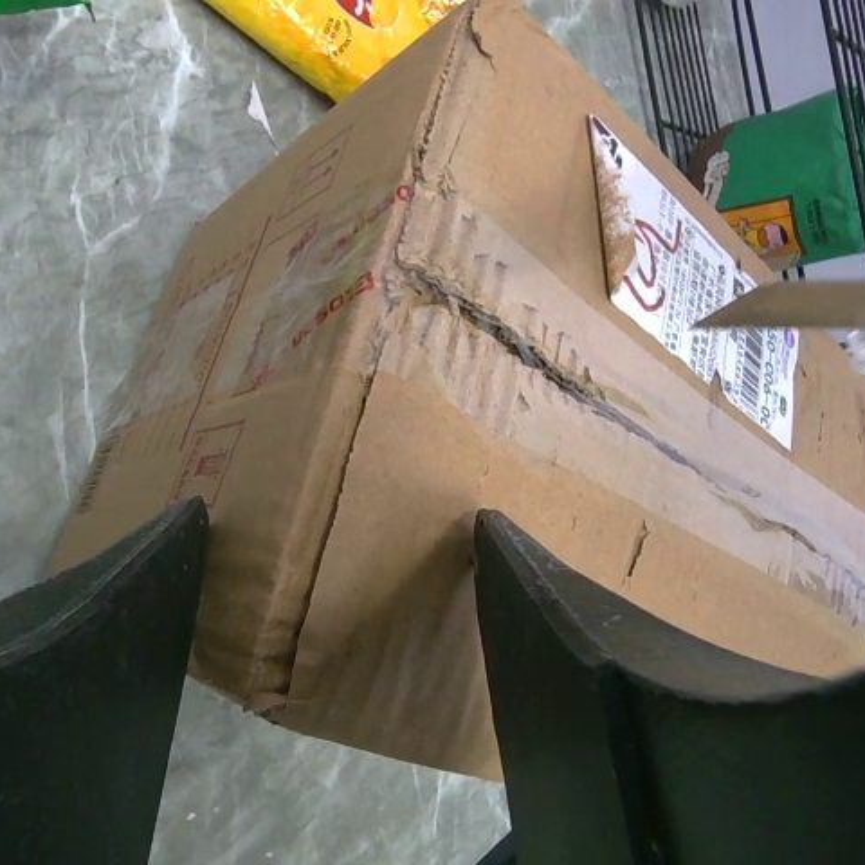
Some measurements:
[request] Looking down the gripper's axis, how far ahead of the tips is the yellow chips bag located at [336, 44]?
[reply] around 295 mm
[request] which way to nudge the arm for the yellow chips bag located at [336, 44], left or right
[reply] left
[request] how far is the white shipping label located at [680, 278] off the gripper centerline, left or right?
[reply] right 99 mm
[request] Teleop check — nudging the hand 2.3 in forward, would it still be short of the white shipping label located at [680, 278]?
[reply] yes
